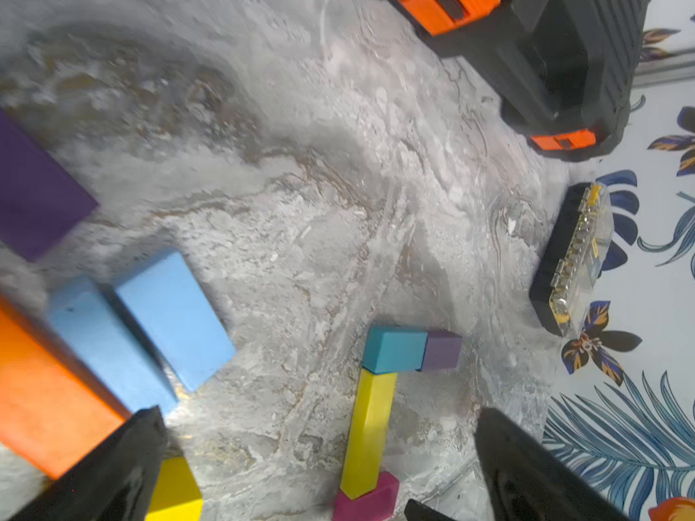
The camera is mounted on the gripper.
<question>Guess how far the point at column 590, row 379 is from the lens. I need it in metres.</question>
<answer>0.638 m from the camera.</answer>
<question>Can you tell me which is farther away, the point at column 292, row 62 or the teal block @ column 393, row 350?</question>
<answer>The teal block @ column 393, row 350 is more distant.</answer>
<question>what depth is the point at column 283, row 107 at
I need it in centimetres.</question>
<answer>Depth: 17.9 cm.</answer>
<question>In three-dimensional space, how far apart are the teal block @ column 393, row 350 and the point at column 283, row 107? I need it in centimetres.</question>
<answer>About 17.9 cm apart.</answer>
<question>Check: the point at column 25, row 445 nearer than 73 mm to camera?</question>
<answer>no</answer>
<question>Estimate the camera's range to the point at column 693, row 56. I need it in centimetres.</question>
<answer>I'd estimate 58.6 cm.</answer>
